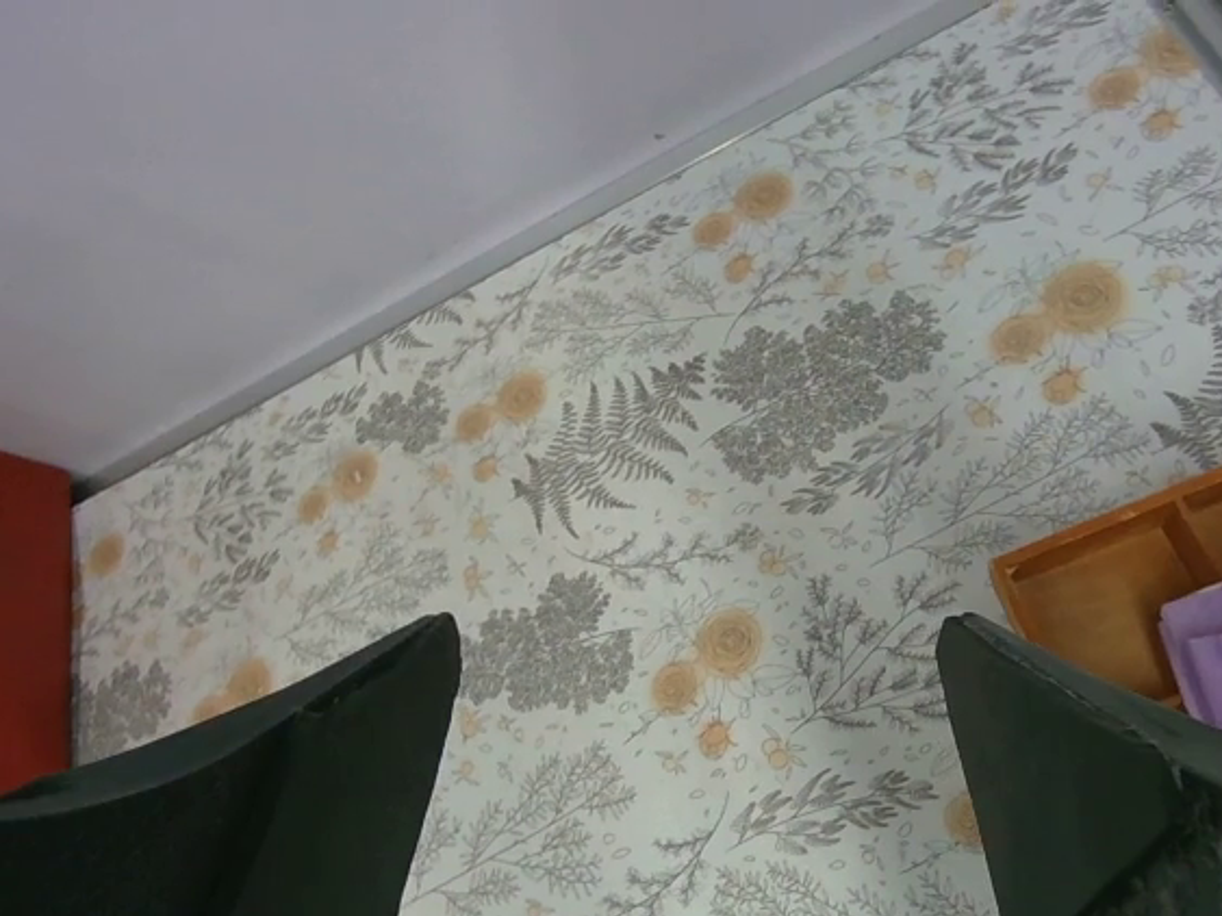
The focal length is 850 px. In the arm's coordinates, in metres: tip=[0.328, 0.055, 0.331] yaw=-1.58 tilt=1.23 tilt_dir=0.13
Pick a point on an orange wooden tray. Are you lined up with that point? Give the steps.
Orange wooden tray: pixel (1082, 591)
Going straight down, the gripper lands at: (930, 759)
Offset right in the image ≈ 0.082 m
Offset up in the image ≈ 0.080 m
Image right, in the arm's axes = (cos(yaw), sin(yaw)) = (cos(-1.58), sin(-1.58)) = (-0.009, -1.000)
Image up, in the arm's axes = (-sin(yaw), cos(yaw)) = (1.000, -0.009)
Move = offset right × image right + offset up × image up = 0.082 × (-0.009, -1.000) + 0.080 × (1.000, -0.009) = (0.079, -0.083) m
New position = tip + move = (0.328, 0.055) + (0.079, -0.083) = (0.407, -0.028) m
Length of the move = √(0.079² + (-0.083)²) = 0.115 m
Lined up (within 0.02 m)? 0.115 ≥ 0.02, so no
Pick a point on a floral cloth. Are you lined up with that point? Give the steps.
Floral cloth: pixel (702, 461)
Going straight down, the gripper lands at: (930, 759)
Offset right in the image ≈ -0.124 m
Offset up in the image ≈ 0.184 m
Image right, in the arm's axes = (cos(yaw), sin(yaw)) = (cos(-1.58), sin(-1.58)) = (-0.009, -1.000)
Image up, in the arm's axes = (-sin(yaw), cos(yaw)) = (1.000, -0.009)
Move = offset right × image right + offset up × image up = -0.124 × (-0.009, -1.000) + 0.184 × (1.000, -0.009) = (0.185, 0.122) m
New position = tip + move = (0.328, 0.055) + (0.185, 0.122) = (0.513, 0.177) m
Length of the move = √(0.185² + 0.122²) = 0.222 m
Lined up (within 0.02 m)? 0.222 ≥ 0.02, so no
